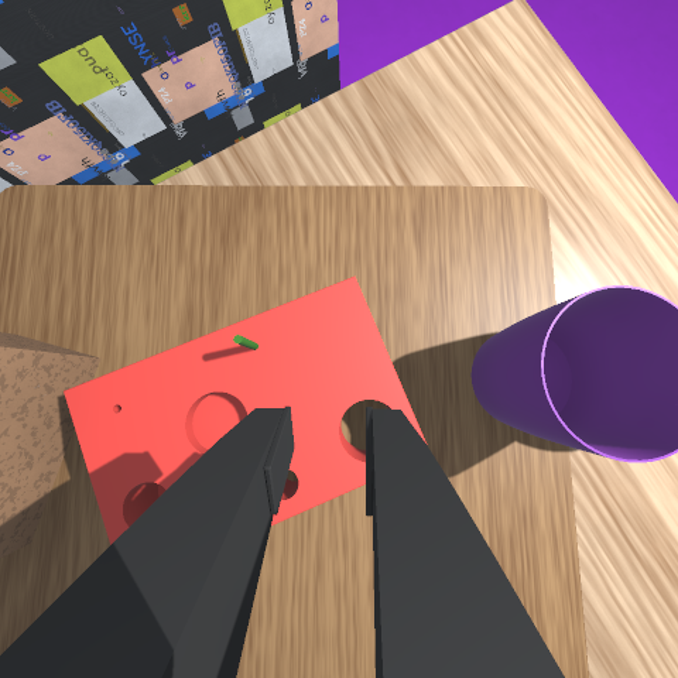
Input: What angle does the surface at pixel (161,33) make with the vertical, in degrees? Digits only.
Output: 0
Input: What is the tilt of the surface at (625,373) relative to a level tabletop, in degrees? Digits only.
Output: 88
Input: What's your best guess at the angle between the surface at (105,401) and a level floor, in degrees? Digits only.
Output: 0
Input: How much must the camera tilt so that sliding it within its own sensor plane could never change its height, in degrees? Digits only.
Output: 8
